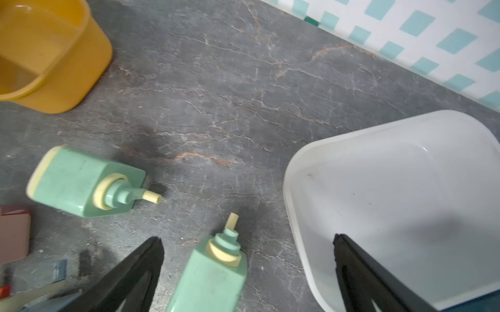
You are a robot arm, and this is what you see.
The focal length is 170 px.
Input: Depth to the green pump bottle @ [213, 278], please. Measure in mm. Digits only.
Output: 149
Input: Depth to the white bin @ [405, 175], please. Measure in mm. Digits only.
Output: 247
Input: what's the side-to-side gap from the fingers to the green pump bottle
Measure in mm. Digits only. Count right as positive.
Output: -28
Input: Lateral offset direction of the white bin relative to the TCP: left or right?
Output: right
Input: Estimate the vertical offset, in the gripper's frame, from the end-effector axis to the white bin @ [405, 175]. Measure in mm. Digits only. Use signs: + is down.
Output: 51
